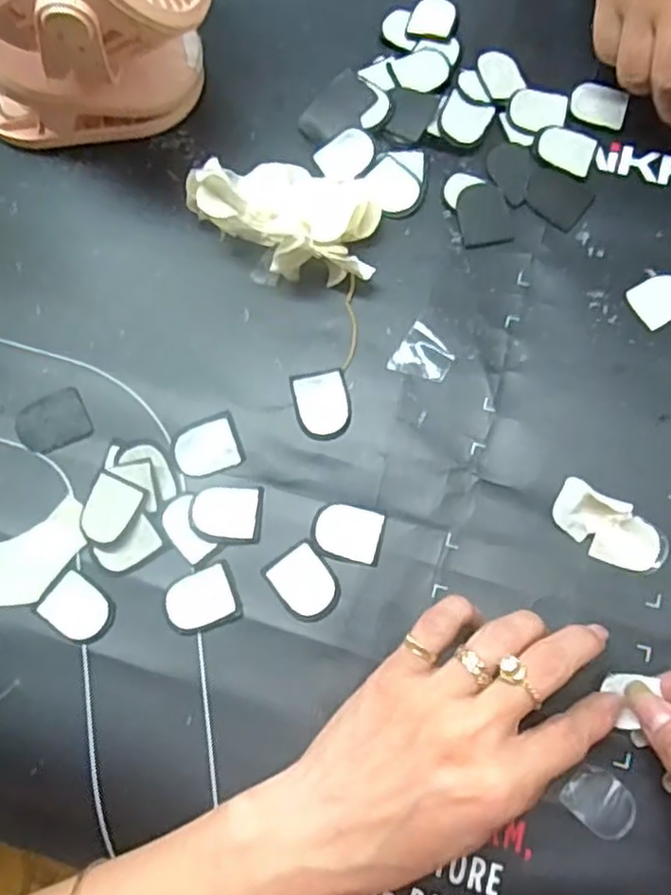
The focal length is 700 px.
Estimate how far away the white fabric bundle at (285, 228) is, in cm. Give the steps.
Edges: (185, 195), (379, 224)
Physical size ≈ 9.8 cm
Size in pixels = √((379 - 185)² + (224 - 195)²) = 196 px
Depth = focal length · physical size / size in pixels = 700 · 9.8 / 196 = 35.0 cm
